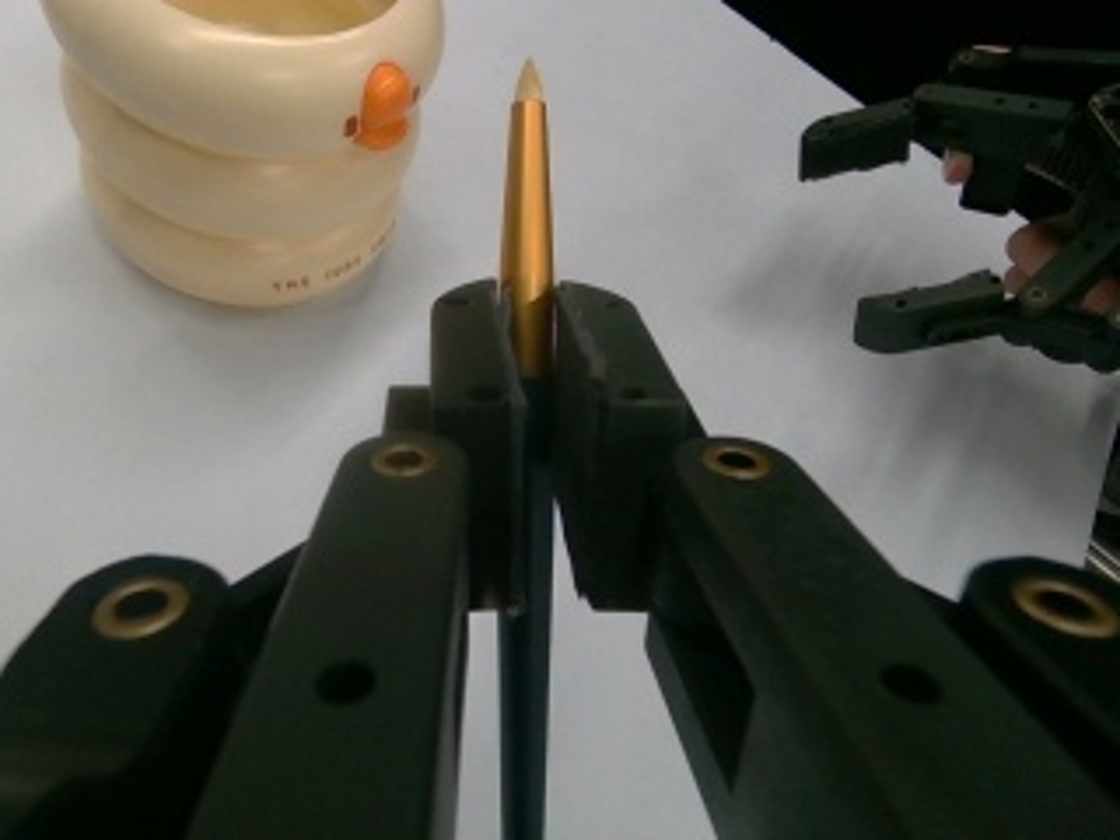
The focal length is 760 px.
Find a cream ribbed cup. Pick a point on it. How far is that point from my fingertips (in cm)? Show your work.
Where the fingertips would meet: at (517, 387), depth ≈ 10.8 cm
Cream ribbed cup: at (243, 138), depth ≈ 18.2 cm
Forward = object depth - fingertip depth = 18.2 - 10.8 = 7.4 cm
Right of the fingertips ≈ -6.3 cm
Down from the fingertips ≈ -6.3 cm
Distance = sqrt(forward^2 + right^2 + down^2) = sqrt(7.4^2 + (-6.3)^2 + (-6.3)^2) = 11.6 cm
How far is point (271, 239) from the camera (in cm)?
21.8
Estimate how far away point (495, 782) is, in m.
0.21
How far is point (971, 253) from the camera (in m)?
0.39
